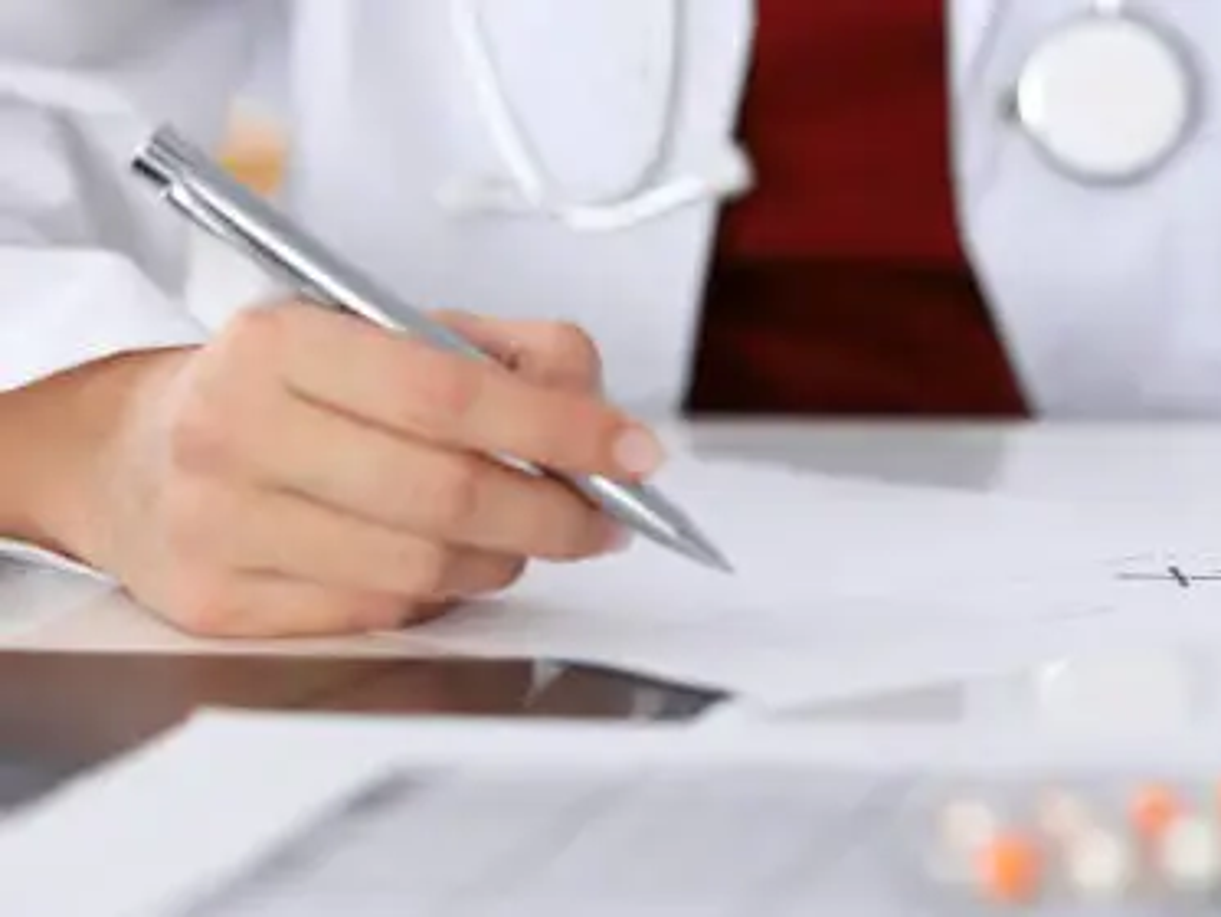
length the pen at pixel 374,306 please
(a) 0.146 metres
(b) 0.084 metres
(a) 0.146 metres
